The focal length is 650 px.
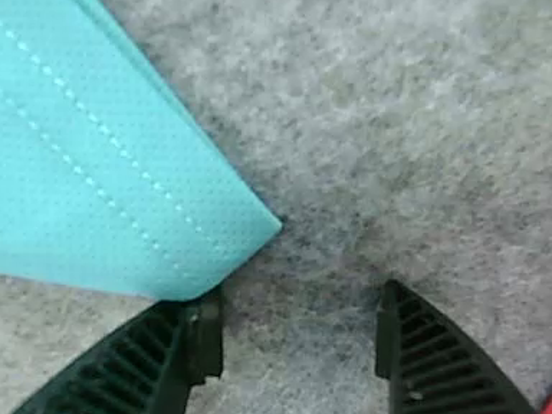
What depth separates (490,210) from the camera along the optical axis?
0.117m

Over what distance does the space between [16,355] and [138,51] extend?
6.3 cm

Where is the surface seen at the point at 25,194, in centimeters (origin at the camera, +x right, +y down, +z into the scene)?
(-3.9, -0.2, 10.1)

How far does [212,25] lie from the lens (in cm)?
10.2

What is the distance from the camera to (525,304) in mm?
125

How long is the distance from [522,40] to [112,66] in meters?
0.065

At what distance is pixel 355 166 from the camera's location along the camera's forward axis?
113mm

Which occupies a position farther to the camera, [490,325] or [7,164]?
[490,325]

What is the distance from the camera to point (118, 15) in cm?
10.1

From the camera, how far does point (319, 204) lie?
4.54 inches

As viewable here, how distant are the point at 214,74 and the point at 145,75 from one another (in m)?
0.011

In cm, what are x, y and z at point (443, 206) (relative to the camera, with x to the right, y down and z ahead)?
(2.9, 0.0, 11.6)

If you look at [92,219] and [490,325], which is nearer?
[92,219]

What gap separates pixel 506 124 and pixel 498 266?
0.089ft

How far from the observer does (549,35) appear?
10.6 centimetres

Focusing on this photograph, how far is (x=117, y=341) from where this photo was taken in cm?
10.3

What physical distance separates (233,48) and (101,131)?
2.5 cm

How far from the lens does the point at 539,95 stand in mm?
110

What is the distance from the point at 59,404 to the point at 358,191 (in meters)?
0.059

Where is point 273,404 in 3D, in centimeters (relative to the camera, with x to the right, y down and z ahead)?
(0.0, 3.9, 13.1)
